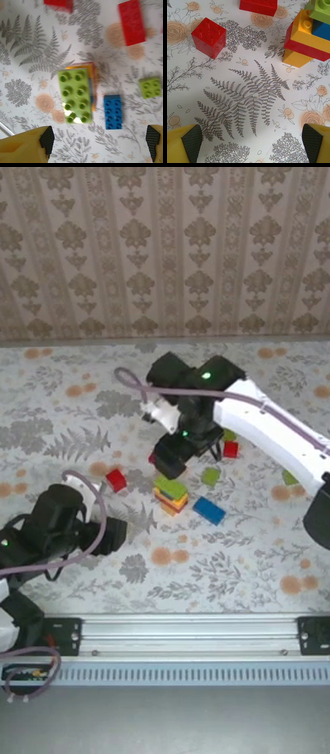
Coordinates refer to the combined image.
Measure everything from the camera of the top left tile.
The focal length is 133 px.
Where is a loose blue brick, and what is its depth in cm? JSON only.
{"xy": [112, 111], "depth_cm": 24.3}
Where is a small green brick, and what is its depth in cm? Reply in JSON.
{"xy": [149, 86], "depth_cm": 22.4}
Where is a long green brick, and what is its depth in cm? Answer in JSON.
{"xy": [75, 95], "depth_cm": 14.6}
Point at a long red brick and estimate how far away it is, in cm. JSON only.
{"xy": [131, 22], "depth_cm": 20.1}
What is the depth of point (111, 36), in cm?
22.7
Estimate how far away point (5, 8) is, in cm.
23.0
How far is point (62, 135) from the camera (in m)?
0.290
